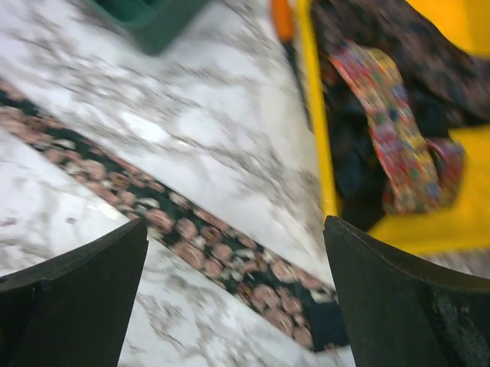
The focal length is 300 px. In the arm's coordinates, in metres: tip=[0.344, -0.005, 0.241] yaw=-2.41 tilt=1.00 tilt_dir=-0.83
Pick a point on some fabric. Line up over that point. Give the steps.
Fabric: pixel (416, 190)
Where the gripper would land: (247, 224)
Offset right in the image ≈ 0.181 m
Offset up in the image ≈ 0.032 m
Image right, in the arm's axes = (cos(yaw), sin(yaw)) = (cos(-2.41), sin(-2.41)) = (-0.744, -0.668)
Image up, in the arm's axes = (-sin(yaw), cos(yaw)) = (0.668, -0.744)
Move = offset right × image right + offset up × image up = 0.181 × (-0.744, -0.668) + 0.032 × (0.668, -0.744) = (-0.113, -0.145) m
Goal = tip + move = (0.344, -0.005) + (-0.113, -0.145) = (0.231, -0.150) m
Distance to move = √((-0.113)² + (-0.145)²) = 0.184 m
Already lined up (within 0.02 m)? 0.184 ≥ 0.02, so no
